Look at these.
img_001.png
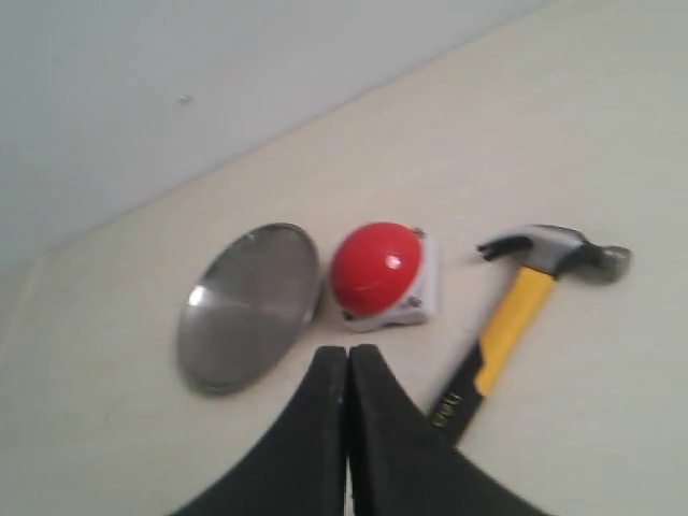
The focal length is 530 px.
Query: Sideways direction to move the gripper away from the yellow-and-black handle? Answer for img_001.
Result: left
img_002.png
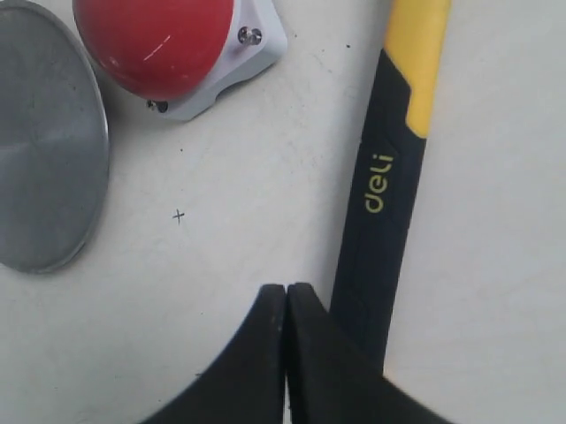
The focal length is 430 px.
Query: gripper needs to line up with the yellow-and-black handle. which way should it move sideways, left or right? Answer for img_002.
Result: right
